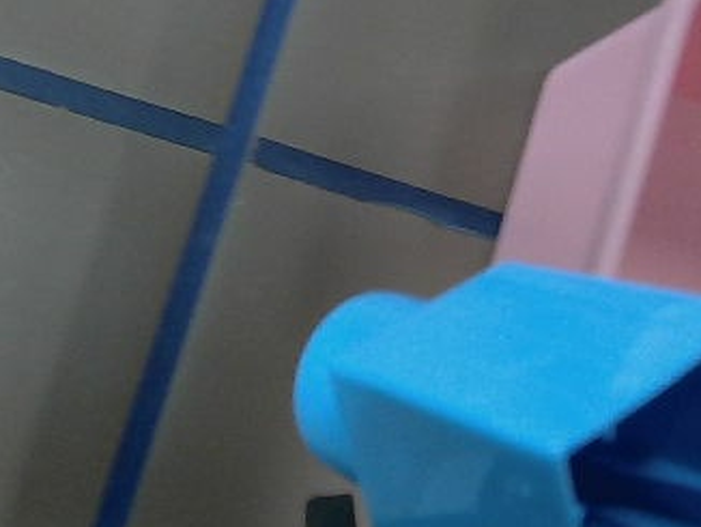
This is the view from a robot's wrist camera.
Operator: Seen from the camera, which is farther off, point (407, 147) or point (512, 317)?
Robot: point (407, 147)
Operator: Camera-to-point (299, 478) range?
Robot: about 0.340 m
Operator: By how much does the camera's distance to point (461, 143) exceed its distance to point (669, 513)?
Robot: about 0.208 m
